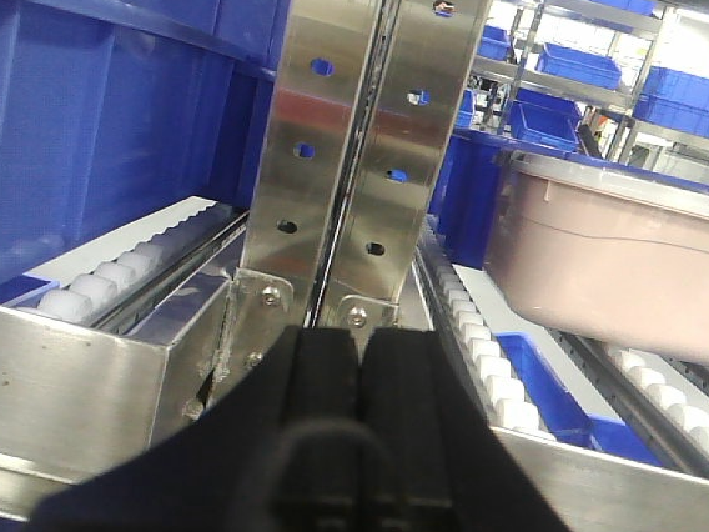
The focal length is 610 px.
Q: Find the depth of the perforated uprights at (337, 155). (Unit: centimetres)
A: 37
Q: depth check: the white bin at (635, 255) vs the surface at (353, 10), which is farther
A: white bin at (635, 255)
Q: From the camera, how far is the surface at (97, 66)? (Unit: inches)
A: 14
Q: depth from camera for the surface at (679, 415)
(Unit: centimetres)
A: 47
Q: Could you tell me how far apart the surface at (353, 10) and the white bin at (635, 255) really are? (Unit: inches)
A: 13
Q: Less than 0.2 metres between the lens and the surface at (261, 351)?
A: No.
